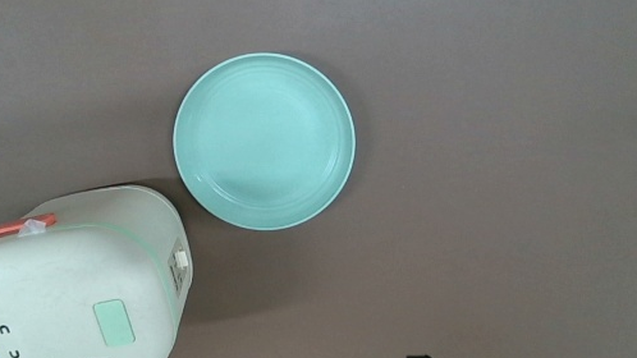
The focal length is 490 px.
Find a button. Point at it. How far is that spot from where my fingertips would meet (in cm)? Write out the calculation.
Where the fingertips would meet: pixel (265, 351), depth ≈ 15.5 cm
Button: pixel (113, 316), depth ≈ 42.1 cm
Ahead = object depth - fingertip depth = 42.1 - 15.5 = 26.6 cm
Right of the fingertips ≈ -14.7 cm
Down from the fingertips ≈ 6.2 cm
Total distance = sqrt(ahead^2 + right^2 + down^2) = sqrt(26.6^2 + (-14.7)^2 + 6.2^2) = 31.0 cm
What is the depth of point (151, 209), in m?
0.513
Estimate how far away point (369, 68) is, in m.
0.546
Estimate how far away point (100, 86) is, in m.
0.545
